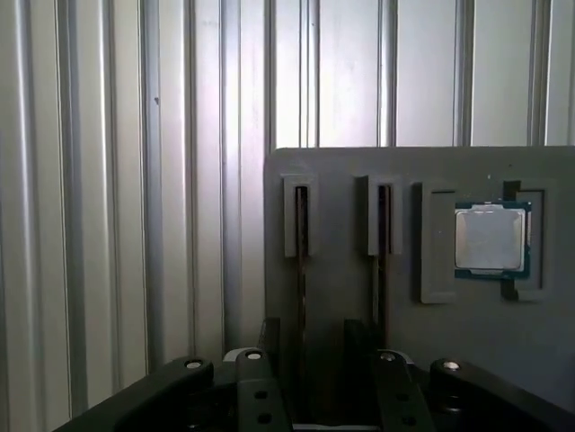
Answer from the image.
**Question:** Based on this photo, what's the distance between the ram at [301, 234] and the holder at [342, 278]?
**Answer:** 3.7 cm

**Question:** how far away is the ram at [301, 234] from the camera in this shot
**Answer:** 15.2 cm

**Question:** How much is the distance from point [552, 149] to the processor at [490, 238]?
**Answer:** 5.6 cm

